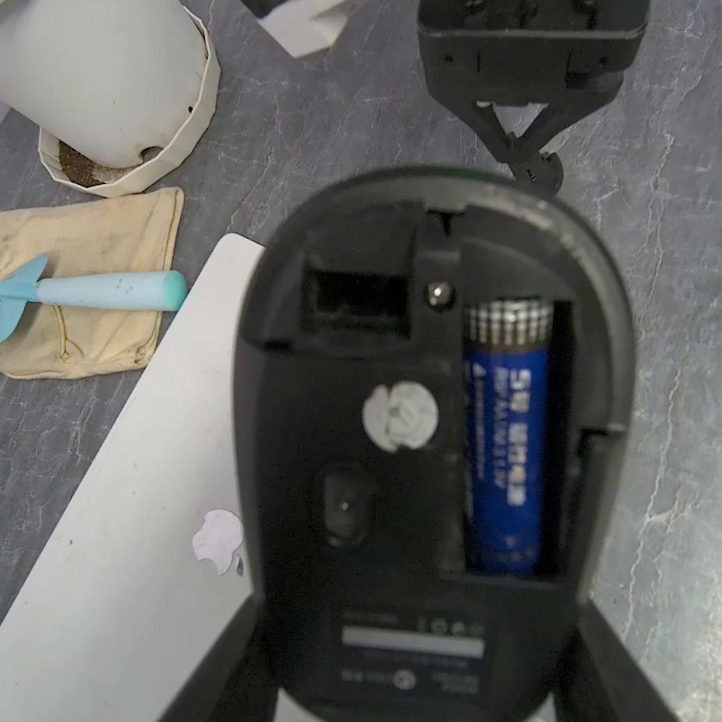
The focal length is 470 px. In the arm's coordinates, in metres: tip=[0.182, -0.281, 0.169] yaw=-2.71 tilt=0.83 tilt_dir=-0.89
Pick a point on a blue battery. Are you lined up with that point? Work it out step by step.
Blue battery: at (506, 327)
Spot straight below the gripper: (484, 560)
Error right in the image ≈ 0.026 m
Error up in the image ≈ 0.040 m
Image right, in the arm's axes = (cos(yaw), sin(yaw)) = (cos(-2.71), sin(-2.71)) = (-0.908, -0.418)
Image up, in the arm's axes = (-sin(yaw), cos(yaw)) = (0.418, -0.908)
Move = error right × image right + error up × image up = 0.026 × (-0.908, -0.418) + 0.040 × (0.418, -0.908) = (-0.007, -0.047) m
Target = tip + move = (0.182, -0.281) + (-0.007, -0.047) = (0.175, -0.328) m
Length of the move = √((-0.007)² + (-0.047)²) = 0.048 m
Lined up (within 0.02 m)? 0.048 ≥ 0.02, so no
